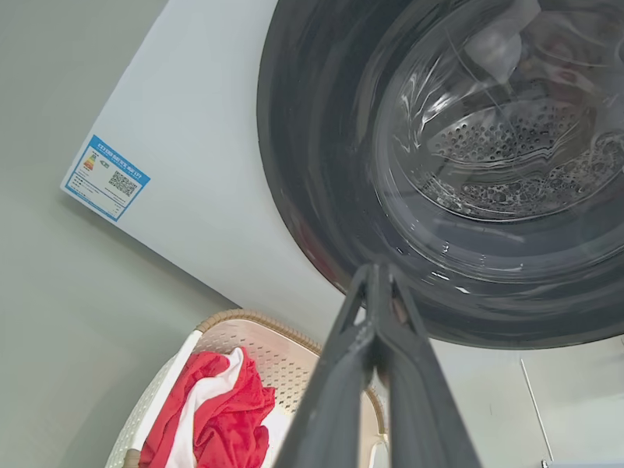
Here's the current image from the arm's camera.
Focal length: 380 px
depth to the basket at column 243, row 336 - 46 cm
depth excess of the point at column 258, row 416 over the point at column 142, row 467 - 9 cm
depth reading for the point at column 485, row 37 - 29 cm
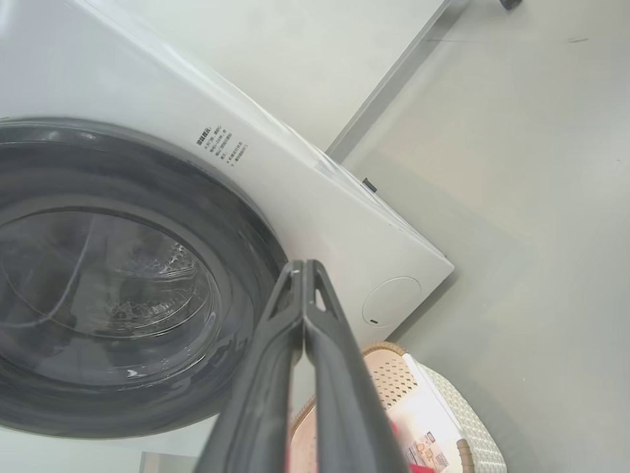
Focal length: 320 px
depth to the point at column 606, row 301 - 39 cm
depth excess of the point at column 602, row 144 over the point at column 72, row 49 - 20 cm
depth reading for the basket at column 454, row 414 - 34 cm
